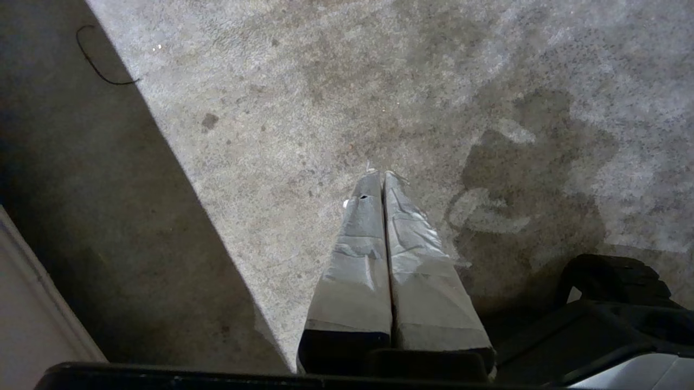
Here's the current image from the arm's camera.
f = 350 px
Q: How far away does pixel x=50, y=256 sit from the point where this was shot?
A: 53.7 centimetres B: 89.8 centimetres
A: A
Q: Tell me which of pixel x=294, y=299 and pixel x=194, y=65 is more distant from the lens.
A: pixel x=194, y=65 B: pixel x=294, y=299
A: B
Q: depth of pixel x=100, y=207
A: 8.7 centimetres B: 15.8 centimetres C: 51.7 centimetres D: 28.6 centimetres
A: C
